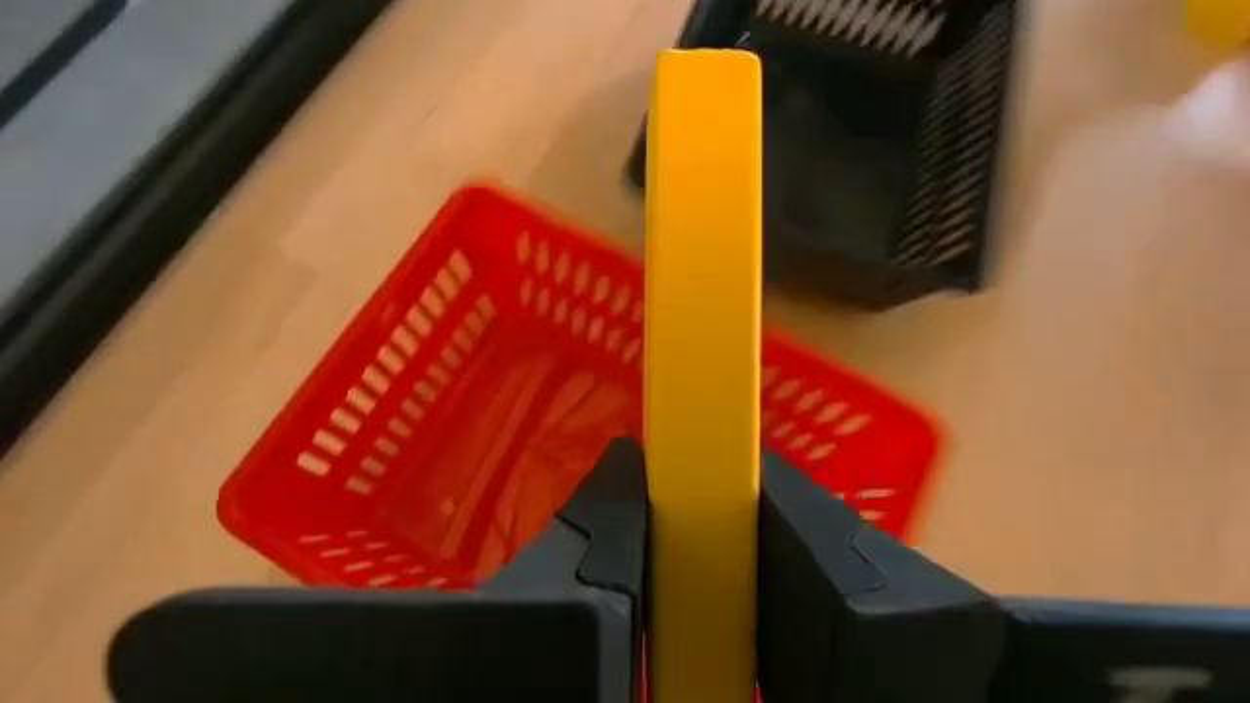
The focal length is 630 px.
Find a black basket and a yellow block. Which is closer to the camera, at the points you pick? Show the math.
Black basket: pixel (887, 69), depth ~ 27.8 cm
Yellow block: pixel (706, 127), depth ~ 8.0 cm
Compare the depths: 8.0 < 27.8
Answer: yellow block
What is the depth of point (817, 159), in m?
0.263
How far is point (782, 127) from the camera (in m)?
0.268
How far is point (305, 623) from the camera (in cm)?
3.5
